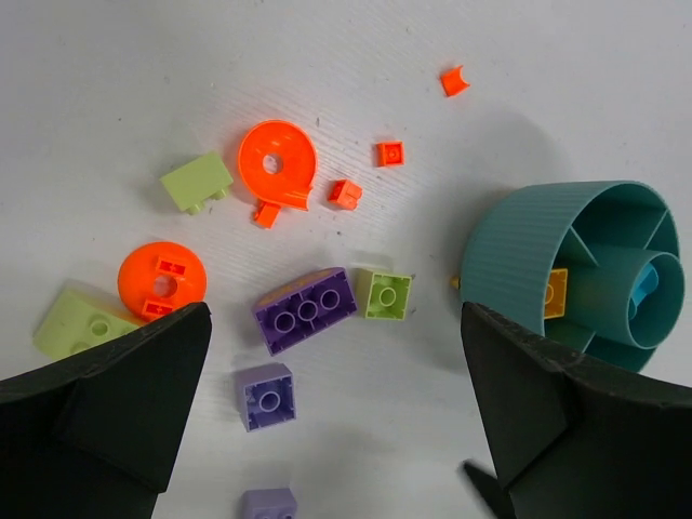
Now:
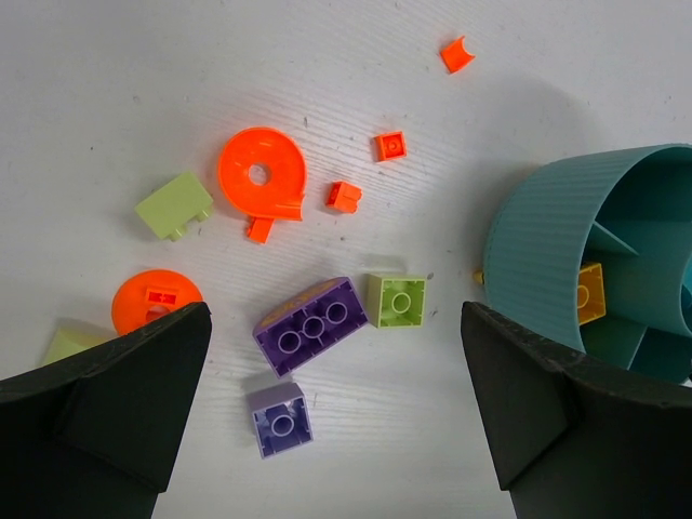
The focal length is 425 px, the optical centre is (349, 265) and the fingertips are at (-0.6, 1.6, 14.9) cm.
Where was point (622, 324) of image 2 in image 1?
[573, 328]
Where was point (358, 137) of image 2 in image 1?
[362, 142]
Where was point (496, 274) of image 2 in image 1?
[473, 280]
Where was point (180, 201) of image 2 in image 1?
[203, 178]
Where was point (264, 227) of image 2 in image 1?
[272, 213]
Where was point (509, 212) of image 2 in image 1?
[489, 227]
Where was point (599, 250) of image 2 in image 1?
[567, 257]
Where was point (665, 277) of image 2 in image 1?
[617, 289]
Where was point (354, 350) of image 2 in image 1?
[341, 336]
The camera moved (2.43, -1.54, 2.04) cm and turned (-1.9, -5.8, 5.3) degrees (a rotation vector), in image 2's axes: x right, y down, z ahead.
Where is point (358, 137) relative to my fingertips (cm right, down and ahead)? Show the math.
In image 1: (362, 142)
Lens distortion: small
Corrected for the turn = (362, 142) rotated by (1.9, 5.8, -5.3) degrees = (393, 123)
Disparity in x = 393 - 358 = 35 px
Pixels from centre = 393 - 349 = 44 px
Depth = (focal length × move right - pixels from centre × move ahead) / disparity = (425 × 2.43 - 44 × 2.04) / 35 = (1032.75 - 89.76) / 35 = 942.99 / 35 = 26.9 cm
Right of the camera = (x - centre x) × depth / focal length = (358 - 349) × 26.9 / 425 = 0.6 cm
Down from the camera = (y - centre y) × depth / focal length = (137 - 265) × 26.9 / 425 = -8.1 cm
Offset = (right, down, depth) - fingertips = (0.6, -8.1, 26.9) - (-0.6, 1.6, 14.9) = (1.2, -9.7, 12.0) cm
Is that point where the fingertips would close? no
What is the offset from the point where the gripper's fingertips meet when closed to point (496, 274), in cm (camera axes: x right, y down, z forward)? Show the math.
In image 1: (473, 280)
Lens distortion: small
Corrected for the turn = (473, 280) rotated by (1.9, 5.8, -5.3) degrees = (521, 252)
Disparity in x = 521 - 496 = 25 px
Pixels from centre = 521 - 349 = 172 px
Depth = (focal length × move right - pixels from centre × move ahead) / disparity = (425 × 2.43 - 172 × 2.04) / 25 = (1032.75 - 350.88) / 25 = 681.87 / 25 = 27.3 cm
Right of the camera = (x - centre x) × depth / focal length = (496 - 349) × 27.3 / 425 = 9.4 cm
Down from the camera = (y - centre y) × depth / focal length = (274 - 265) × 27.3 / 425 = 0.6 cm
Offset = (right, down, depth) - fingertips = (9.4, 0.6, 27.3) - (-0.6, 1.6, 14.9) = (10.0, -1.0, 12.4) cm
Is that point where the fingertips would close? no
